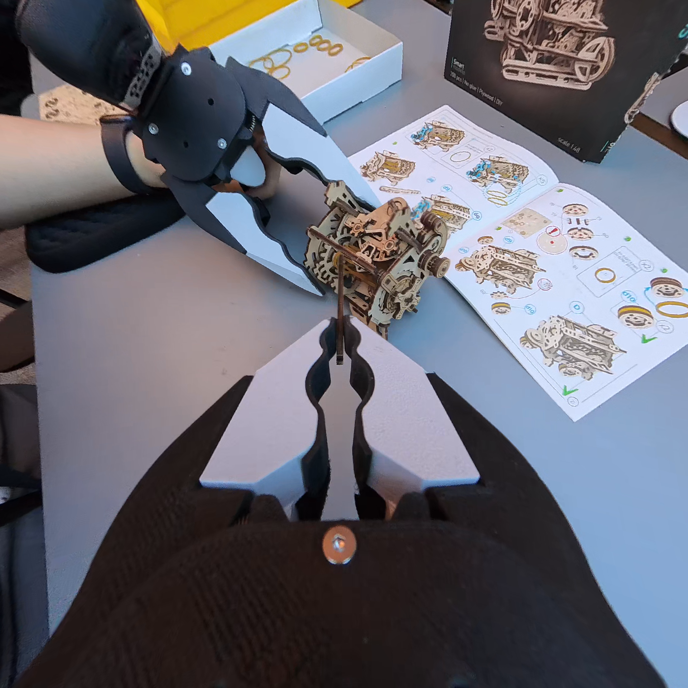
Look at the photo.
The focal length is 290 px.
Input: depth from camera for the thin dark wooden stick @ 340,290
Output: 17.0 cm
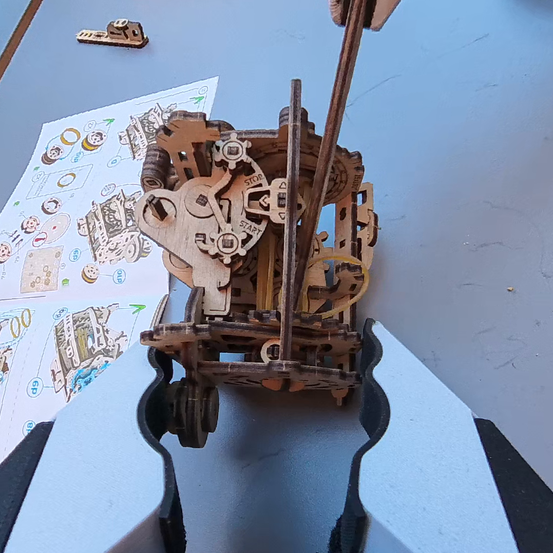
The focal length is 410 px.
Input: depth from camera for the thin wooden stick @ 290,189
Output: 12.2 cm
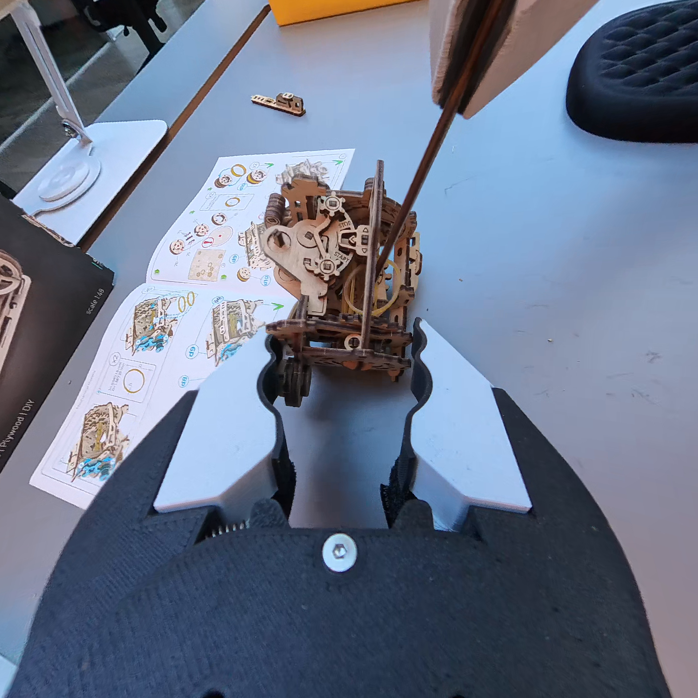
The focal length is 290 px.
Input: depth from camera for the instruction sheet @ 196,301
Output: 21.0 cm
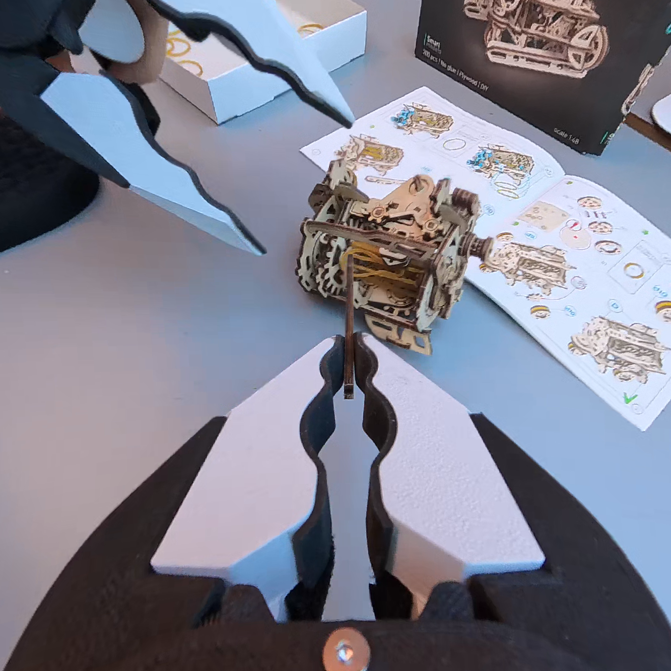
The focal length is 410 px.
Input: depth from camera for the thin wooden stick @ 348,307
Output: 16.2 cm
